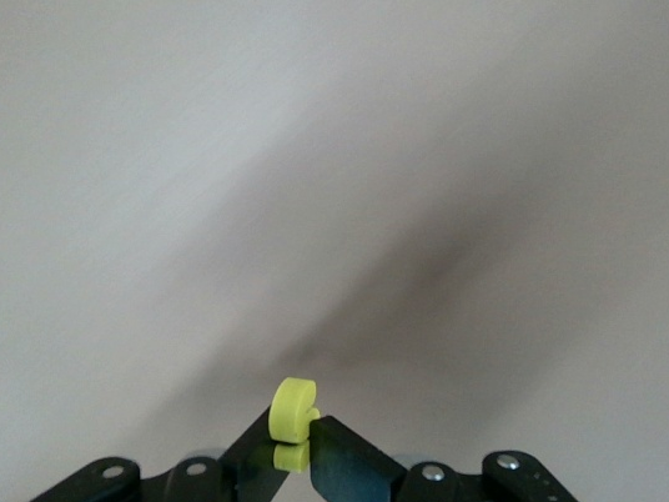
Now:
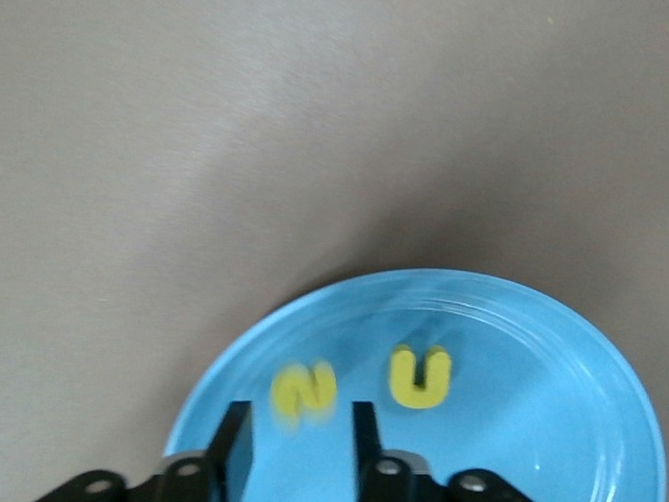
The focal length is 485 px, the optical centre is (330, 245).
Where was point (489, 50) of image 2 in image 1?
[60, 401]
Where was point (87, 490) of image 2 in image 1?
on the gripper
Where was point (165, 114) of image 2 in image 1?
out of view
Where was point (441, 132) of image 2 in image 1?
[22, 465]
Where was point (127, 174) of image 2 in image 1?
out of view
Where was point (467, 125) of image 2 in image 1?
[45, 459]
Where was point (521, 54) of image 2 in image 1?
[88, 404]
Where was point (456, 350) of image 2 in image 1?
out of view
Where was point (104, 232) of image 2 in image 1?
out of view
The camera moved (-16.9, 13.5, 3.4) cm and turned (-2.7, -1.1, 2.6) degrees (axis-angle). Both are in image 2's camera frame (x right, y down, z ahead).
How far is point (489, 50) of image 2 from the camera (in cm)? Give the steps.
Match in image 1: (60, 401)
Lens distortion: small
With the camera's turn undone = (60, 401) rotated by (2.7, 1.1, -2.6) degrees = (82, 386)
Disparity in x = 82 − 489 = -407 px
Pixels from centre = 82 − 330 = -248 px
Depth = (focal length × move right − pixels from centre × move ahead) ÷ disparity = (485 × (-16.9) − (-248) × 3.4) ÷ (-407) = (-8196.5 − (-843.2)) ÷ (-407) = -7353.3 ÷ (-407) = 18.1 cm
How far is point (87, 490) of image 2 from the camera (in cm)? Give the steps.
Match in image 1: it moves with the camera, so can't triangulate
Depth ≈ 10.6 cm
